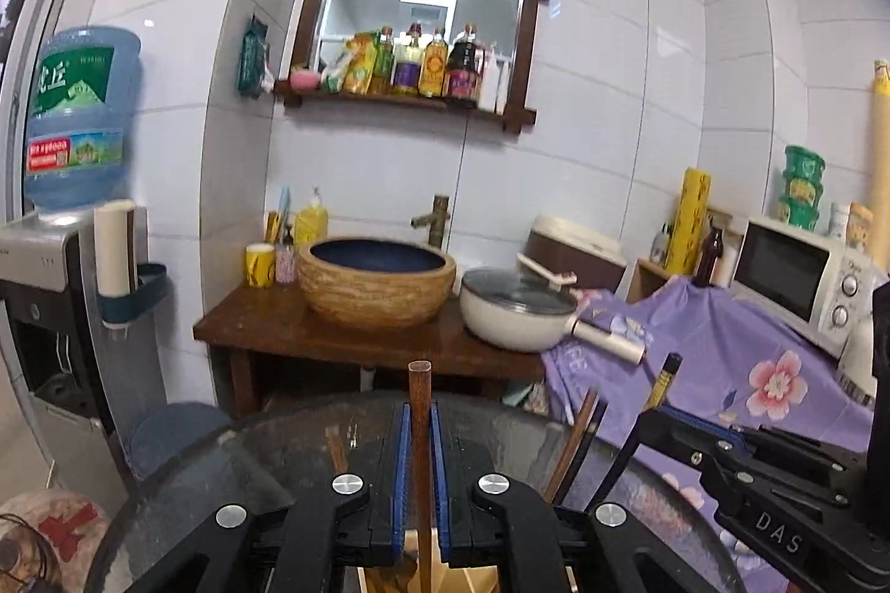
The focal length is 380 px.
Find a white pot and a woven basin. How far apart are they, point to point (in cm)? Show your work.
White pot: at (515, 313), depth ~ 76.6 cm
Woven basin: at (377, 285), depth ~ 75.2 cm
Difference across the image ~ 28.9 cm
Depth difference = 76.6 - 75.2 = 1.4 cm
Straight-line distance = sqrt(difference across the image**2 + depth difference**2) = sqrt(28.9**2 + 1.4**2) = 28.9 cm
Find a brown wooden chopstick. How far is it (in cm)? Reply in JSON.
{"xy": [420, 387], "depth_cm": 11.9}
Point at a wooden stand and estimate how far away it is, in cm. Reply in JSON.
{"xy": [275, 331], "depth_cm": 78.3}
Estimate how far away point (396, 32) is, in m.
0.910
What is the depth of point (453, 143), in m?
1.050
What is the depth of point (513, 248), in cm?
118.1
